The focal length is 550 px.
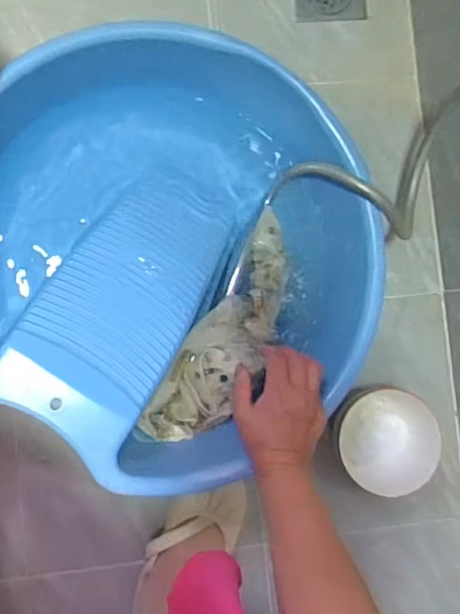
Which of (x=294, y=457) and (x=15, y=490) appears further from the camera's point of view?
(x=15, y=490)

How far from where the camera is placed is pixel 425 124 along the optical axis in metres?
0.780

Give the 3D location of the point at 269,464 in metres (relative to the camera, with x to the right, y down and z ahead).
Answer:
(0.032, 0.141, 0.509)

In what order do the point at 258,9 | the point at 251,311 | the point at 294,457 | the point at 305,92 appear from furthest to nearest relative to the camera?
the point at 258,9 → the point at 251,311 → the point at 305,92 → the point at 294,457

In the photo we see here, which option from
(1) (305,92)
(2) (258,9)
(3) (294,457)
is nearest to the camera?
(3) (294,457)

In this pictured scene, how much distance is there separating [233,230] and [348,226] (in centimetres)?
14.6

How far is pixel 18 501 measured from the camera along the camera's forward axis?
68.5 cm

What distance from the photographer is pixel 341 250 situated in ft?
2.116

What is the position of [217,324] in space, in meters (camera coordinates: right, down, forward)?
(-0.018, 0.019, 0.661)

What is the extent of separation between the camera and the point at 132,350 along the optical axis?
58.1 centimetres

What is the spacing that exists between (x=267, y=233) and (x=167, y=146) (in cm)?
17.2

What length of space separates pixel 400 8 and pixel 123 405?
0.672 metres

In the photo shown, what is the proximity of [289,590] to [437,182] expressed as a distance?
0.558 metres

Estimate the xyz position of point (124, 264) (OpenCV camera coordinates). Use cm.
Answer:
(-12.5, -5.0, 62.1)

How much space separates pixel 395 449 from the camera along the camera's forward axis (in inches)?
29.34

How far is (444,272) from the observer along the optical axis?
77.9cm

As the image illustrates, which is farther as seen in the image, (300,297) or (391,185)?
(391,185)

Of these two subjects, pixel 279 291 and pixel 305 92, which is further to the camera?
pixel 279 291

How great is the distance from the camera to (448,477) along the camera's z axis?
813 mm

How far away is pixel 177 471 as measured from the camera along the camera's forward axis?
58.7 cm

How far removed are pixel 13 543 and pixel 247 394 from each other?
389 millimetres

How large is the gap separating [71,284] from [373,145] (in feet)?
1.583

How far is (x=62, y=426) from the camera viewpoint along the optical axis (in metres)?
0.527
